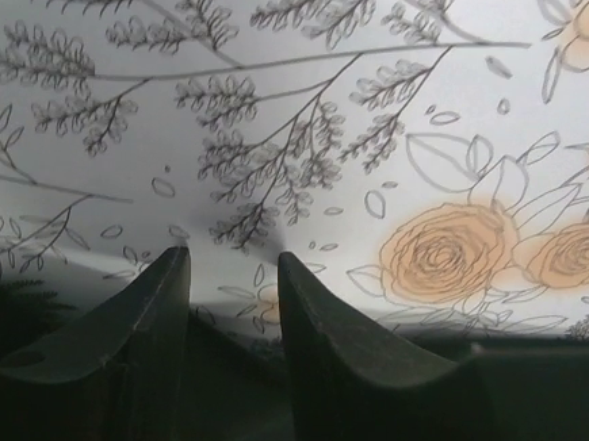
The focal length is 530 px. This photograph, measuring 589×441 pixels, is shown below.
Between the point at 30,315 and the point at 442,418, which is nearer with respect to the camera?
the point at 442,418

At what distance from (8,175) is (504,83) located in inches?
4.79

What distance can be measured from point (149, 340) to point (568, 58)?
0.110 meters

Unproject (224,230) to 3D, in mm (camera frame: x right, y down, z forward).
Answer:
(-19, 3, 145)

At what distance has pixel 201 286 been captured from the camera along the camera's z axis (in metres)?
0.156

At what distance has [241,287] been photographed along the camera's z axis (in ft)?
0.520

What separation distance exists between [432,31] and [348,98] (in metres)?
0.023

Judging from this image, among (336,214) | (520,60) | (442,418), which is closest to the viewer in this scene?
(442,418)

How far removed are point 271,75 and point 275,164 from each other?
24 mm

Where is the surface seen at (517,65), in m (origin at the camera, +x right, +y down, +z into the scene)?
(0.051, -0.036, 0.126)

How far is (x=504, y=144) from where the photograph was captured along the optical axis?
138 millimetres

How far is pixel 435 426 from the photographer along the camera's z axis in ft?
0.124

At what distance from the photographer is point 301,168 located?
0.444 ft

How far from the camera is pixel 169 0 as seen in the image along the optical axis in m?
0.106

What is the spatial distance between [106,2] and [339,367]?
0.084m

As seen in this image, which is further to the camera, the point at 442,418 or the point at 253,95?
the point at 253,95

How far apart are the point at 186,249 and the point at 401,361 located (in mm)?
81

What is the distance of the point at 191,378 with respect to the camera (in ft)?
0.557

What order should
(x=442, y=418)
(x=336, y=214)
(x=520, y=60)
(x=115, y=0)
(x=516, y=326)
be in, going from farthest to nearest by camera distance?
1. (x=516, y=326)
2. (x=336, y=214)
3. (x=520, y=60)
4. (x=115, y=0)
5. (x=442, y=418)

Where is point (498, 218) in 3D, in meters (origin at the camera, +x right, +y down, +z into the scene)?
(0.056, -0.001, 0.154)

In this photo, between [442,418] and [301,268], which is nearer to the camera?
[442,418]

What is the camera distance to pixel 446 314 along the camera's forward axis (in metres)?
0.176

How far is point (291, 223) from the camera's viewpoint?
0.146 metres
